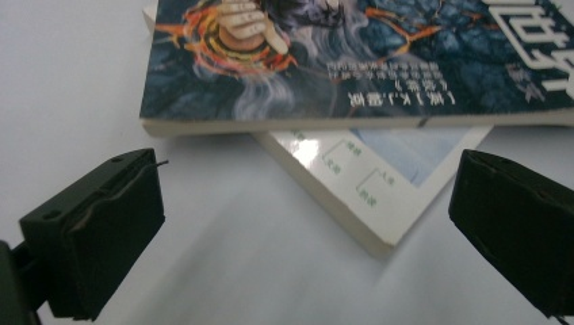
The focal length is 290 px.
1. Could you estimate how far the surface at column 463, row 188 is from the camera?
3.2in
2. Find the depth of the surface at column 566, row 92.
6.3in
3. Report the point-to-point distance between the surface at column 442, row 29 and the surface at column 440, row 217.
4.5in
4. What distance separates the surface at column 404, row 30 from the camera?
6.8in
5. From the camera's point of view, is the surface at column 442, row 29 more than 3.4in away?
Yep
